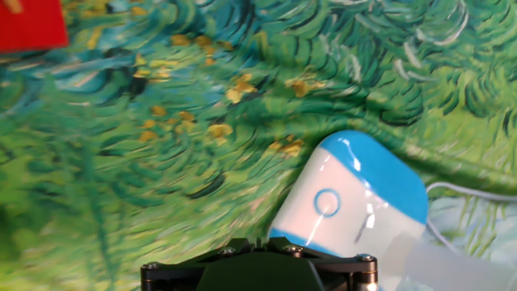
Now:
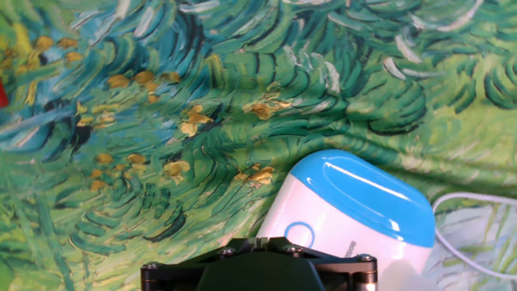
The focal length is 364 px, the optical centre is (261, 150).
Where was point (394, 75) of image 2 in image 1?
[401, 75]
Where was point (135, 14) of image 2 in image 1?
out of view
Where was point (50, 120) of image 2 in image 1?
[108, 67]
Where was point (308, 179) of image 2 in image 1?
[336, 152]
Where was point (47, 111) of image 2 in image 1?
[106, 58]
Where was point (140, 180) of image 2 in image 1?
[189, 136]
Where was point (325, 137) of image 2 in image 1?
[349, 118]
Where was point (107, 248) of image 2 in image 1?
[145, 201]
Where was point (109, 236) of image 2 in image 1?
[149, 189]
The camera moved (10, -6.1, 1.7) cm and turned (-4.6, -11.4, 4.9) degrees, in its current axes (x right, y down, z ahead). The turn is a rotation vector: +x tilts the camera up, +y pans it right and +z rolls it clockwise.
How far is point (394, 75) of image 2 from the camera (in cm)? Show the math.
Same point in image 1: (401, 75)
Lens distortion: small
Without the rotation = (401, 75) rotated by (4.6, 11.4, -4.9) degrees = (487, 18)
Parallax in x = 487 − 394 = 93 px
Pixels from centre = 487 − 261 = 226 px
Depth = (focal length × move right − pixels from centre × move ahead) ÷ parallax = (364 × 10 − 226 × 1.7) ÷ 93 = (3640 − 384.2) ÷ 93 = 3255.8 ÷ 93 = 35.0 cm
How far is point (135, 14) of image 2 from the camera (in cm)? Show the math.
Same point in image 1: out of view, so can't triangulate
Depth ≈ 30.6 cm
